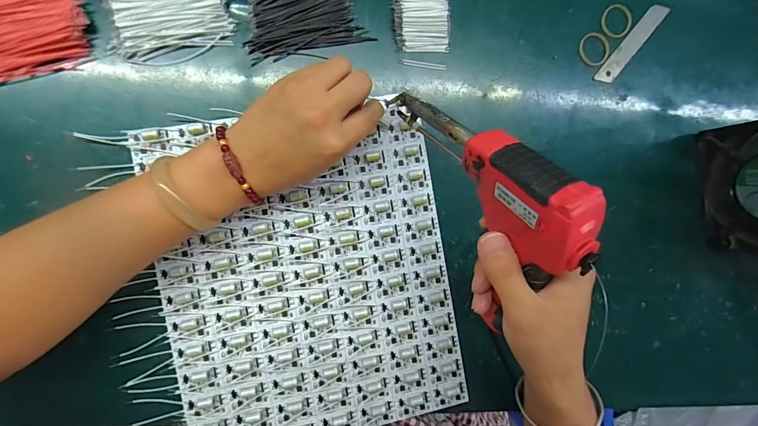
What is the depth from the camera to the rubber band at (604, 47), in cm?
33.9
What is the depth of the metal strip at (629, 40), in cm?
34.4
